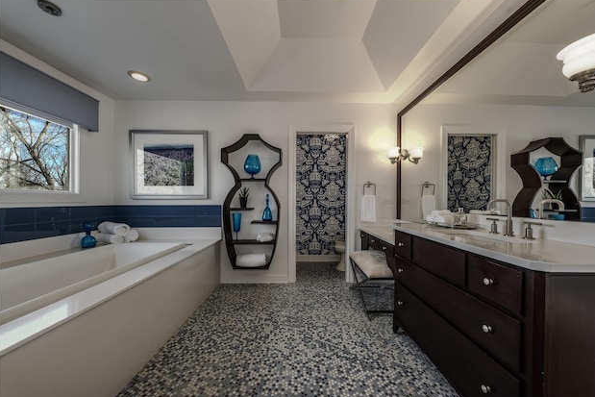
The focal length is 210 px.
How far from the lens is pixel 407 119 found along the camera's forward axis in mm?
2396

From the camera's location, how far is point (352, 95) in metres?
2.43

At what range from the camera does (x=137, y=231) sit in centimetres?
255

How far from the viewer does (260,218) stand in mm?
2656

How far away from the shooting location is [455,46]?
5.10 ft

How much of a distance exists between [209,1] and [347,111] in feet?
5.71

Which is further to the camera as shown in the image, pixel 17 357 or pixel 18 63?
pixel 18 63

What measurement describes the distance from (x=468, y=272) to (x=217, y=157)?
2.56 meters

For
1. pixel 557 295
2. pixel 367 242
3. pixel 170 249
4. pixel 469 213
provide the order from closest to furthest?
pixel 557 295 < pixel 469 213 < pixel 170 249 < pixel 367 242

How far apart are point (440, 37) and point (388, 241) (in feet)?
5.46

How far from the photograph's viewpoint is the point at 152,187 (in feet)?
8.44

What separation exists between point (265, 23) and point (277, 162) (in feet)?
4.30

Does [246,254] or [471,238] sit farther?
[246,254]

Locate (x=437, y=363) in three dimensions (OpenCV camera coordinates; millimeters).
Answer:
(766, 902, 1132)

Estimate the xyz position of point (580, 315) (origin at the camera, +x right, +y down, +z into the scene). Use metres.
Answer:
(0.94, 0.39, 0.68)

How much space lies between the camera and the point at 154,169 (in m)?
2.56

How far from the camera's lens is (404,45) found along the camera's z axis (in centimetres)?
177

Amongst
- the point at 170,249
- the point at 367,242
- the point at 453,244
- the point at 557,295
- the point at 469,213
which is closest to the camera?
the point at 557,295

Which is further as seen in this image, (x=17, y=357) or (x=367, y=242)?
(x=367, y=242)

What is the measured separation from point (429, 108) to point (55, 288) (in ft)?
11.4

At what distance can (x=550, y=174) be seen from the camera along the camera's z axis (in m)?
1.06

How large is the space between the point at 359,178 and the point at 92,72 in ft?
9.47

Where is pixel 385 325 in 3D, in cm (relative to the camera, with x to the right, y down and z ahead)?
(72, 104, 171)
